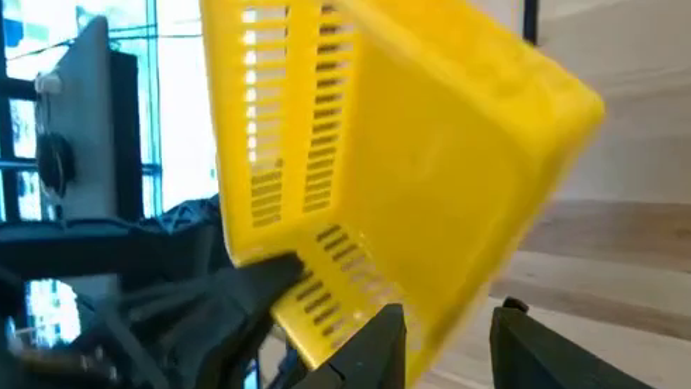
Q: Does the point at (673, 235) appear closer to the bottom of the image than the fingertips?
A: no
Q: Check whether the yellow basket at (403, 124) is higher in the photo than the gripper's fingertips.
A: yes
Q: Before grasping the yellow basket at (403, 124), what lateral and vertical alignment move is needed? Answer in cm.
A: left by 1.2 centimetres, then up by 3.5 centimetres
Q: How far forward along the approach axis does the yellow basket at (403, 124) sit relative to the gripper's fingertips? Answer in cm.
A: ~10.3 centimetres
